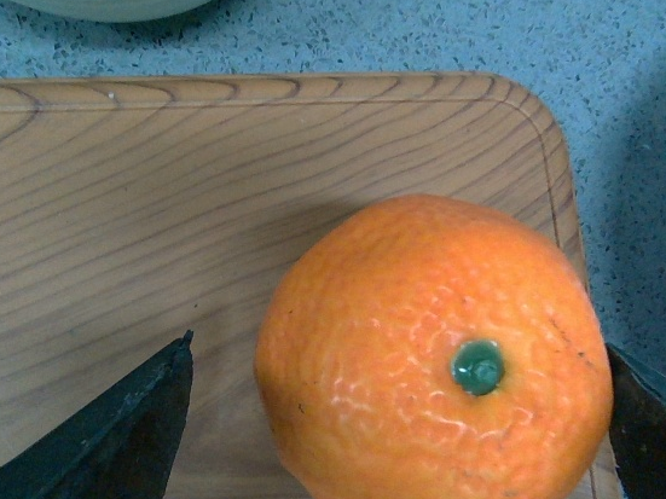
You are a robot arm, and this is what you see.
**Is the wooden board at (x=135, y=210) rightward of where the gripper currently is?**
No

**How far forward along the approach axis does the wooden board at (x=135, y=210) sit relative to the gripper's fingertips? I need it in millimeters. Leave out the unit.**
51

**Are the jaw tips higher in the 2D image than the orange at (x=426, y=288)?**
No

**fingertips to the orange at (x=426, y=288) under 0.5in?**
No

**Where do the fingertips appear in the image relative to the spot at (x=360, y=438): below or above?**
Above

